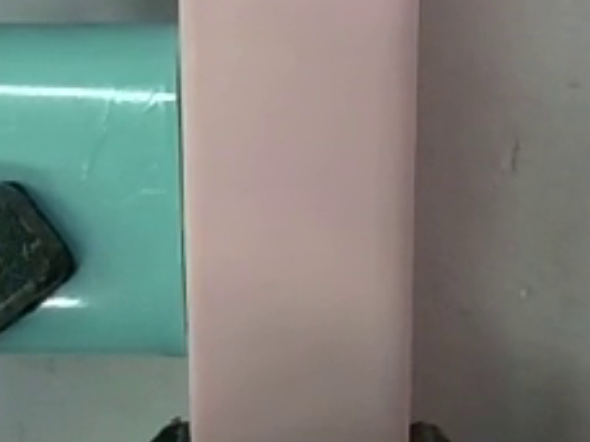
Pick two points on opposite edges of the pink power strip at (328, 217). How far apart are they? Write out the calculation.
True span ≈ 2.7 cm
Edge pixels: (185, 217), (412, 217)
Apparent span = 412 - 185 = 227 px
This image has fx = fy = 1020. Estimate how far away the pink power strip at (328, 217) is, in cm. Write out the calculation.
Distance = focal length · true span / apparent span = 1020 · 2.7 / 227 = 12.1 cm
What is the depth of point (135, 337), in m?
0.128
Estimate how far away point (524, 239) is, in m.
0.147
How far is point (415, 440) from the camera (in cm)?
13.4
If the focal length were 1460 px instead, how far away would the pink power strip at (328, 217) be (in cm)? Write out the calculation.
Distance = focal length · true span / apparent span = 1460 · 2.7 / 227 = 17.4 cm
